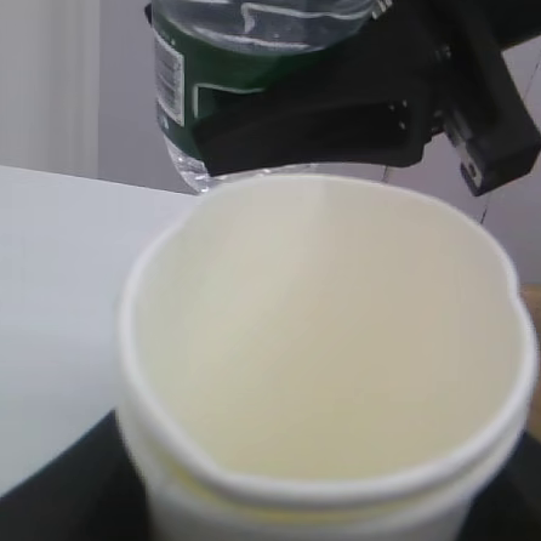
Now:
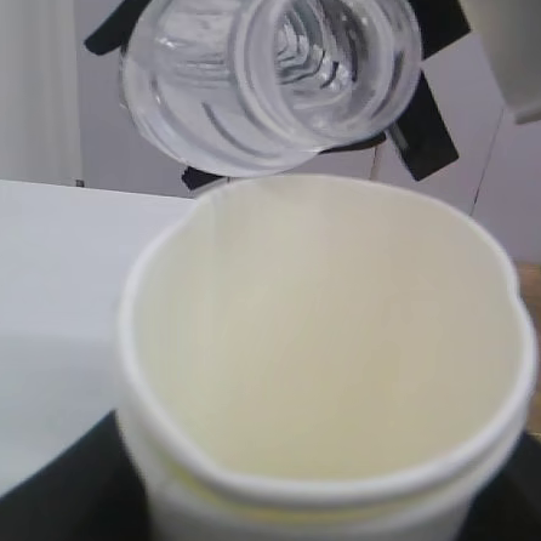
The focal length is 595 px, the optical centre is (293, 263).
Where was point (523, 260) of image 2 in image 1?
[527, 281]
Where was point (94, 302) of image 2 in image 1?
[124, 284]
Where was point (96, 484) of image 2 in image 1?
on the gripper
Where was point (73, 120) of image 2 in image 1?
[93, 115]
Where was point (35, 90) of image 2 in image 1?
[60, 83]
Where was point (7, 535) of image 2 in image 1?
on the gripper
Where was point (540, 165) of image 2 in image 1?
out of view
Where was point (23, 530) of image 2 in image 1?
on the gripper
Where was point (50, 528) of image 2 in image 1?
on the gripper
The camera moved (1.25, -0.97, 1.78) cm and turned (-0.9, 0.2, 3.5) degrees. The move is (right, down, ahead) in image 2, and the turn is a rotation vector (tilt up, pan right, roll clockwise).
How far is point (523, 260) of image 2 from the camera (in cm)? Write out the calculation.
Match in image 1: (527, 281)
Lens distortion: small
Corrected for the turn = (527, 281) rotated by (0.9, -0.2, -3.5) degrees = (525, 257)
Disparity in y = 257 - 260 = -3 px, too small to triangulate
Depth by eye ≈ 216.3 cm
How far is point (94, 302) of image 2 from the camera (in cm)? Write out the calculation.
Match in image 1: (124, 284)
Lens distortion: small
Corrected for the turn = (124, 284) rotated by (0.9, -0.2, -3.5) degrees = (123, 285)
Disparity in x = 123 - 94 = 29 px
Pixels from centre = 123 - 293 = -170 px
Depth = (focal length * move right - pixels from centre * move ahead) / disparity = (595 * 1.25 - (-170) * 1.78) / 29 = (743.75 - (-302.6)) / 29 = 1046.35 / 29 = 36.1 cm
